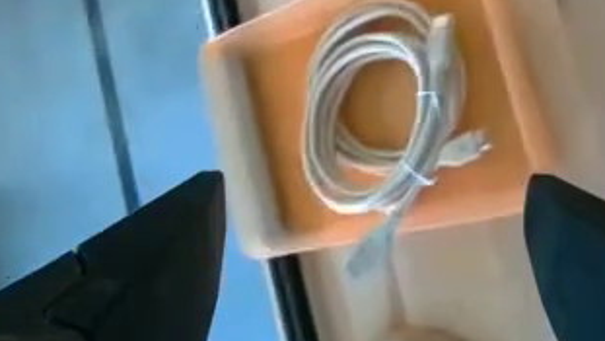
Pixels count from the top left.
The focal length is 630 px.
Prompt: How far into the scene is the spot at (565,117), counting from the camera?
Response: Approx. 16.7 inches.

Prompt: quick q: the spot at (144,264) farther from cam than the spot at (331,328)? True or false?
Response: False.

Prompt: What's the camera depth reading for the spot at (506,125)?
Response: Approx. 17.2 inches.

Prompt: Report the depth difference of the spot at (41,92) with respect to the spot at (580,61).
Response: Approx. 79.0 inches.

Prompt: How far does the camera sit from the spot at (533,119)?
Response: Approx. 16.4 inches.

